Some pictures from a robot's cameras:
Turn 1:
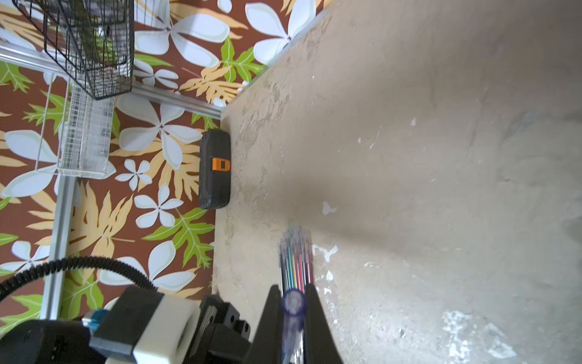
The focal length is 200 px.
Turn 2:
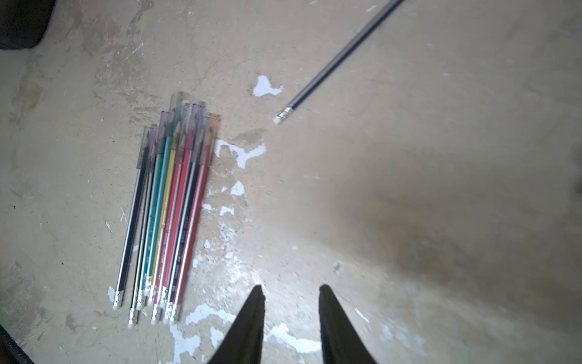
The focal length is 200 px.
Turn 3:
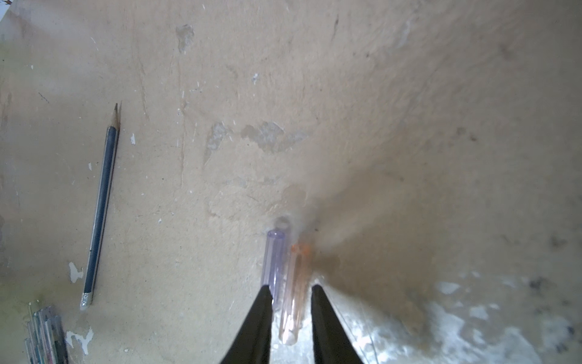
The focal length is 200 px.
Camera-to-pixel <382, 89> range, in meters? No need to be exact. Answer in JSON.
{"answer_m": 0.09}
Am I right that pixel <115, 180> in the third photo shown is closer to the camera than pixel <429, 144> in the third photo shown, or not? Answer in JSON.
{"answer": false}
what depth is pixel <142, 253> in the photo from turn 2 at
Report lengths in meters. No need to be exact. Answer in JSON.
{"answer_m": 0.22}
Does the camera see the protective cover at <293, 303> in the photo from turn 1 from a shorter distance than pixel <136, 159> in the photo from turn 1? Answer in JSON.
{"answer": true}
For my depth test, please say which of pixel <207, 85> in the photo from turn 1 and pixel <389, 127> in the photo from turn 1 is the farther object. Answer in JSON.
{"answer": "pixel <207, 85> in the photo from turn 1"}
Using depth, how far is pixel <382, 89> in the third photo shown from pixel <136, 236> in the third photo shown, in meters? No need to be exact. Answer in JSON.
{"answer_m": 0.20}
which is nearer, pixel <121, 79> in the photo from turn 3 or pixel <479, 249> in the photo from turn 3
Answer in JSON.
{"answer": "pixel <479, 249> in the photo from turn 3"}
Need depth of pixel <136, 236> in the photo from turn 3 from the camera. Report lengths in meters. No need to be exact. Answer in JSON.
{"answer_m": 0.17}
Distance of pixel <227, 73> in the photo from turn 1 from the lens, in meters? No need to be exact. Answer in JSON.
{"answer_m": 0.62}
